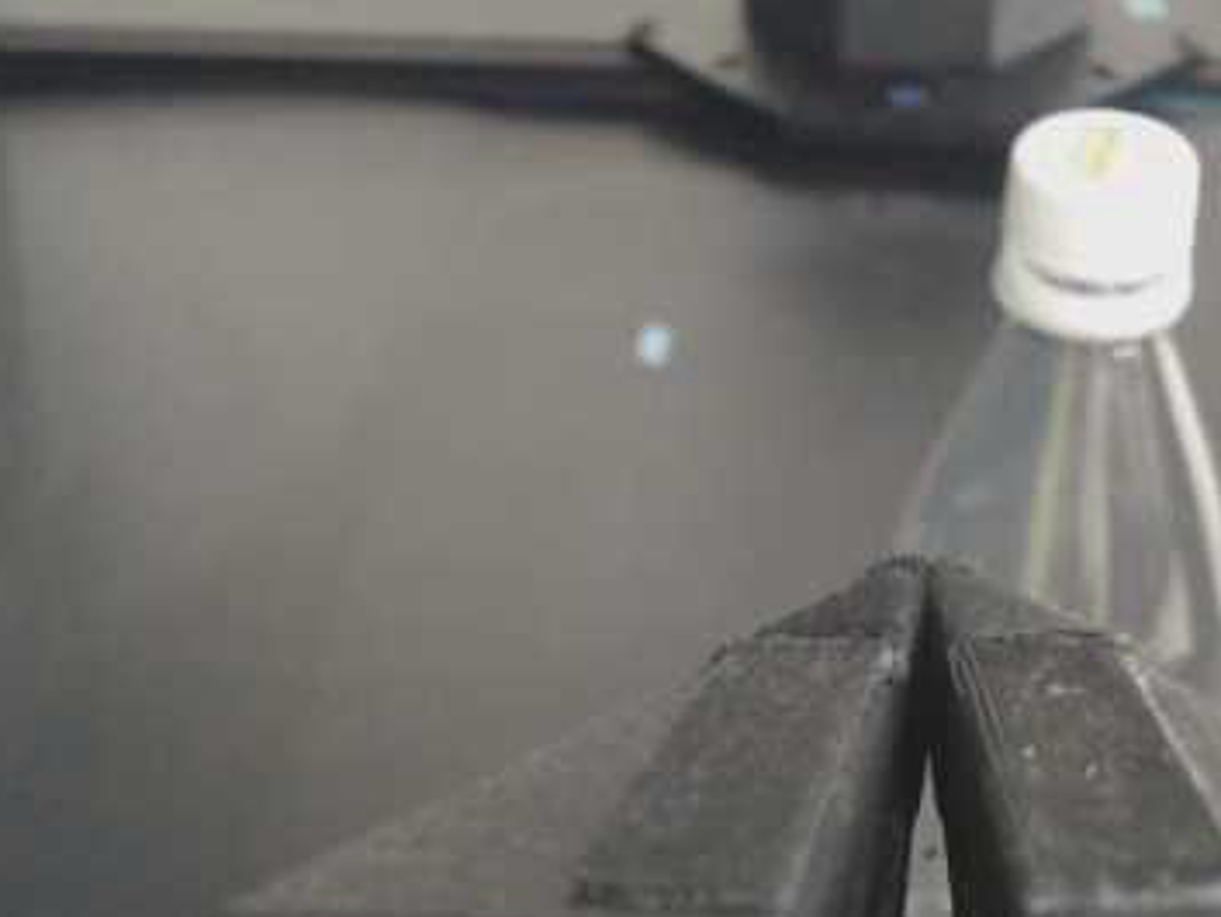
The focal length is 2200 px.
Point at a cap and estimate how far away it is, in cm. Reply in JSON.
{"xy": [1101, 188], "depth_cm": 32.4}
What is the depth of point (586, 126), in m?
0.736
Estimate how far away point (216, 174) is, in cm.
70.7
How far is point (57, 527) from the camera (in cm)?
56.1
